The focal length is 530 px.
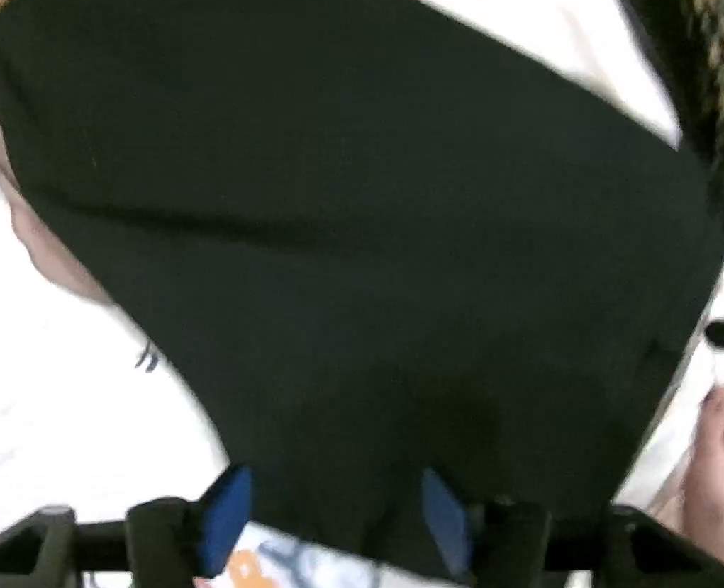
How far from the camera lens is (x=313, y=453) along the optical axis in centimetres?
28.2

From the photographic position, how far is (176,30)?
0.902ft

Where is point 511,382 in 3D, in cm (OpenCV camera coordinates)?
(9.0, 5.2, 30.2)

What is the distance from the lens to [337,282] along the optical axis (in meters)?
0.29

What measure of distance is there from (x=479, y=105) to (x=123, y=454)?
30.2 cm

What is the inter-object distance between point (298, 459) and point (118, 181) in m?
0.19

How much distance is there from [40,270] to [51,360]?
0.06 metres

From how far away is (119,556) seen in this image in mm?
84

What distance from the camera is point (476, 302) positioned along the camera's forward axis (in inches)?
11.93

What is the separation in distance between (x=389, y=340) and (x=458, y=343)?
41mm

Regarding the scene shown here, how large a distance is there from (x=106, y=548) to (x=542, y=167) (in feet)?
1.02

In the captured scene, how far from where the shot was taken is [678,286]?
31.6 centimetres

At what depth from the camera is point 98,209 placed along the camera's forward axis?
267 millimetres

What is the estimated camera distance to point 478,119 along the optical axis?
0.31 m

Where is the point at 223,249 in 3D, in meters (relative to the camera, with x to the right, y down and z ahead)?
(-0.075, -0.025, 0.280)

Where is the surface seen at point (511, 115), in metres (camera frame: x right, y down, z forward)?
(0.096, -0.116, 0.315)

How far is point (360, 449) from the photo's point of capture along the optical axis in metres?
0.29

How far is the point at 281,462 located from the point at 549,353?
0.565 ft
